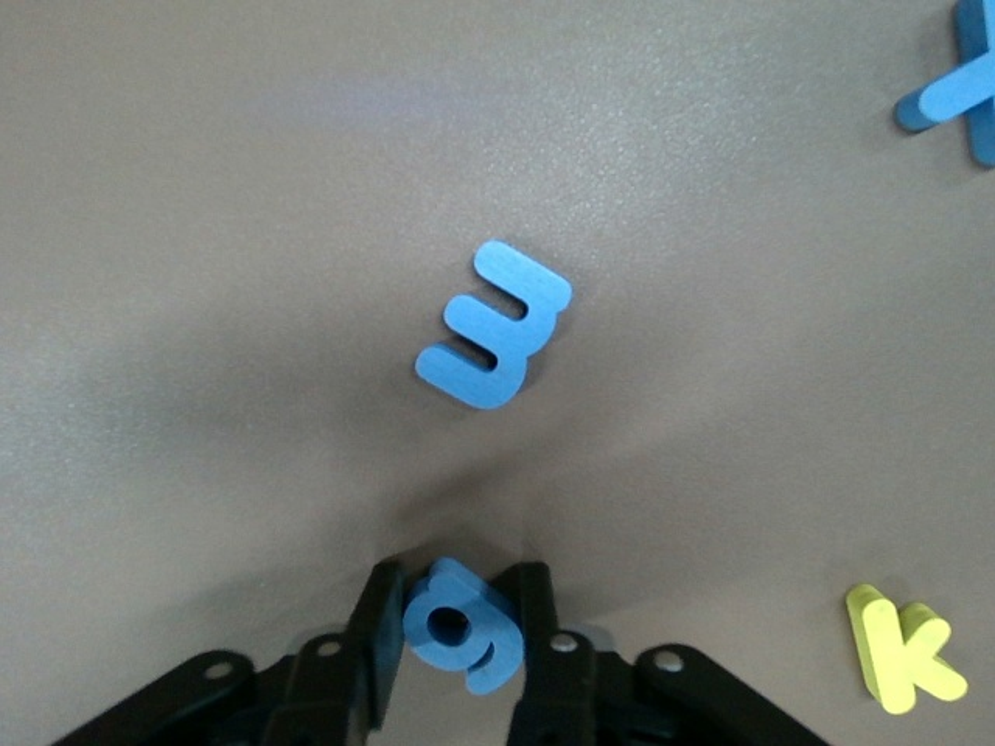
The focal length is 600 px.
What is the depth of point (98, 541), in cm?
15.1
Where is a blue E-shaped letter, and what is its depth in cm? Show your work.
Position in the image: (493, 325)
Opposite edges: (448, 303), (535, 352)
Size in pixels = sqrt((535 - 448)^2 + (352 - 303)^2) = 100 px
Real size ≈ 2.3 cm
Depth = focal length * real size / size in pixels = 600 * 2.3 / 100 = 13.8 cm
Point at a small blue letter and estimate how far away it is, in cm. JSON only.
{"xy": [453, 625], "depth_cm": 15.3}
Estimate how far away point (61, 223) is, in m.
0.14
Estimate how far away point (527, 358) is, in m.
0.14
